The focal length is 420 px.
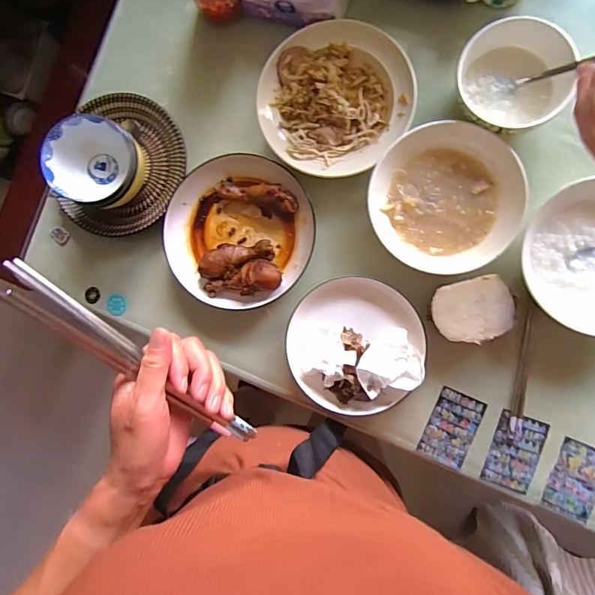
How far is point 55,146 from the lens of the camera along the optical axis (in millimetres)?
538

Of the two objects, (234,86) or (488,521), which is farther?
(488,521)

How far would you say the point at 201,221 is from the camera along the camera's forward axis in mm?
591

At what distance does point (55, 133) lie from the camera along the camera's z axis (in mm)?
531

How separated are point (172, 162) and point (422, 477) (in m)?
1.30

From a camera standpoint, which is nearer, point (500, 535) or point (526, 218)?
point (526, 218)

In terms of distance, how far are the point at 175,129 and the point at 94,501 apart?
470 millimetres

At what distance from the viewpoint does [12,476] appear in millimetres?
1753

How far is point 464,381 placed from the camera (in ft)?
1.85

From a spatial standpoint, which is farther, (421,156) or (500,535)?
(500,535)

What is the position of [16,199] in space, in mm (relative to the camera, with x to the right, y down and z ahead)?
(-687, -242, 1046)

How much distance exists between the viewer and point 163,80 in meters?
0.62

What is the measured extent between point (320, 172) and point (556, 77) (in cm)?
30.6

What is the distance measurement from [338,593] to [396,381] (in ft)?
1.04

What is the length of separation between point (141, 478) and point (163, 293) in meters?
0.33

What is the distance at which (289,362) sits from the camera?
0.55 m

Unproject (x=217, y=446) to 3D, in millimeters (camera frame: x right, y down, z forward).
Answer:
(-91, 169, 492)

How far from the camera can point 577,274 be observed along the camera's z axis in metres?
0.50

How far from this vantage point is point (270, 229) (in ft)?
1.89

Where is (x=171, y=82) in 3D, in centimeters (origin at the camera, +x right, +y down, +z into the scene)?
(-18.4, -31.4, 61.5)

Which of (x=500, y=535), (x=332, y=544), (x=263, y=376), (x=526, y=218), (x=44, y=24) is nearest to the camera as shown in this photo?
(x=332, y=544)

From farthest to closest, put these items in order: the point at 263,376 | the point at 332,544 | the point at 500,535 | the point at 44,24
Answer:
the point at 44,24 → the point at 500,535 → the point at 263,376 → the point at 332,544

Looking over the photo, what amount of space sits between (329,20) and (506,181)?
30.4 centimetres
